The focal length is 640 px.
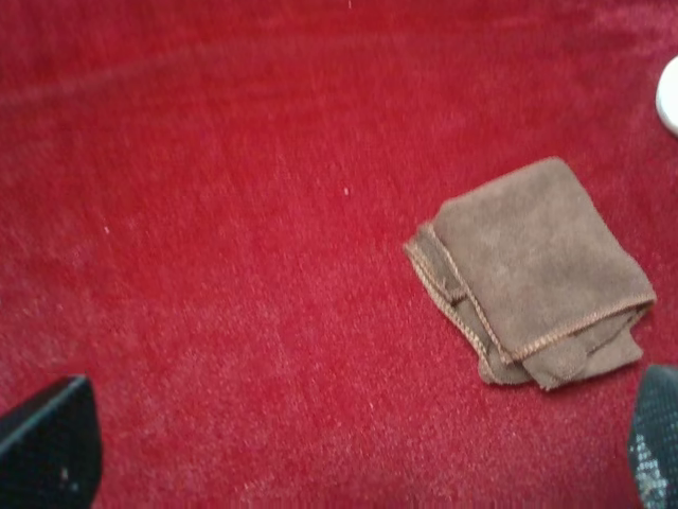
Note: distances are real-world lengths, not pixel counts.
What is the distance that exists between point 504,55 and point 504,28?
0.063ft

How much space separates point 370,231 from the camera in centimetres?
34.5

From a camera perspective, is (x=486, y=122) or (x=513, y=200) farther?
(x=486, y=122)

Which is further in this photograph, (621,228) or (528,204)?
(621,228)

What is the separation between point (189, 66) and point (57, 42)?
0.071 meters

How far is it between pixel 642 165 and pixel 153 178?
0.908 feet

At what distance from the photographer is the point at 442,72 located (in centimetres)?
38.0

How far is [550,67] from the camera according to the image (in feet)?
1.280

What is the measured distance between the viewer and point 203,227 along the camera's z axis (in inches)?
13.15

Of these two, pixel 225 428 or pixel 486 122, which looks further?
pixel 486 122

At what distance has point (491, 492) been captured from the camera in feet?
1.033

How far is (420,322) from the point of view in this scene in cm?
33.2

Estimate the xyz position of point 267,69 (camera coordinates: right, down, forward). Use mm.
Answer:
(-40, -103, 366)

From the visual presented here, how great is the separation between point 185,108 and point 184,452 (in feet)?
0.586

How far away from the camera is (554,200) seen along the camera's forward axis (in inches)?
12.14

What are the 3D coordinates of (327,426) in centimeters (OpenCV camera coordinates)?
(-0.5, 8.5, 31.3)

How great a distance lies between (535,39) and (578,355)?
0.207 meters

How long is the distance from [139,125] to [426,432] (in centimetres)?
21.8

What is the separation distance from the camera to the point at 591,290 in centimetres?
29.4

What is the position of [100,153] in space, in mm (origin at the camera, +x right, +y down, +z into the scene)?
(-124, -51, 339)

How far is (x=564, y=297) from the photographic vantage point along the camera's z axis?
288mm
